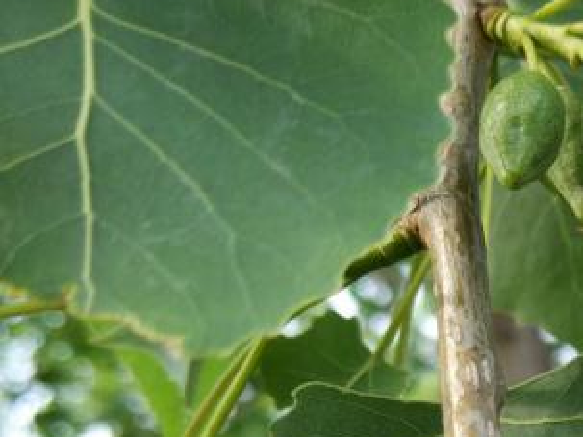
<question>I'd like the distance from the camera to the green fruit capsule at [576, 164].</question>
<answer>0.309 m</answer>
